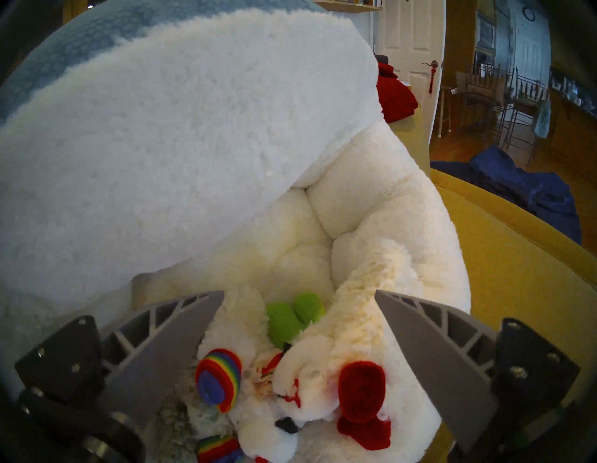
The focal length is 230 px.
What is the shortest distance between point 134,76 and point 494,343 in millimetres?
142

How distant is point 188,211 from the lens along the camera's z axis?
11.0cm

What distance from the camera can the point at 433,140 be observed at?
259.7 cm

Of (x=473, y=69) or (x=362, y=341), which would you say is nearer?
(x=362, y=341)

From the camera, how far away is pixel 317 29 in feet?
0.43

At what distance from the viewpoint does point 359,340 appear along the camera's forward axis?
0.12 metres

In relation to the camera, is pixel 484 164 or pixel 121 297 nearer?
pixel 121 297

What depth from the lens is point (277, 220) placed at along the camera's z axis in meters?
0.31

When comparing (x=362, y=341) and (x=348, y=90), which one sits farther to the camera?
(x=348, y=90)

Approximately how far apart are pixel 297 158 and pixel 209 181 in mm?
87

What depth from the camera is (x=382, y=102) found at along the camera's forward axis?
48.3cm

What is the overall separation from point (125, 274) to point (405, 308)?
13.4cm

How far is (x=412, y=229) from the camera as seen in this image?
0.798 ft

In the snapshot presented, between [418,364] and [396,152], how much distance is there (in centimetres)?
27.4

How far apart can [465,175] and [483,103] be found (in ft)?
4.40

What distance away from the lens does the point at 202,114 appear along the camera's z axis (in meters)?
0.09

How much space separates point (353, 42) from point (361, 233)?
0.661ft

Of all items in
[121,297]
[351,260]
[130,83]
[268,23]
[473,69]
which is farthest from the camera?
[473,69]

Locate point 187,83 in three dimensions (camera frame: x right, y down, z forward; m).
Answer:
(-0.043, -0.058, 0.080)

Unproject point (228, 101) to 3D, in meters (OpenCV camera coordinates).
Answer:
(-0.031, -0.059, 0.098)

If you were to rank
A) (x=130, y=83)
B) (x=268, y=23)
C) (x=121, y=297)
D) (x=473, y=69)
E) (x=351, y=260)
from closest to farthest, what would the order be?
1. (x=130, y=83)
2. (x=268, y=23)
3. (x=121, y=297)
4. (x=351, y=260)
5. (x=473, y=69)

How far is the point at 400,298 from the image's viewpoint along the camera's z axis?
94 millimetres

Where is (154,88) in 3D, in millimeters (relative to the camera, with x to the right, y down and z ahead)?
(-52, -51, 71)
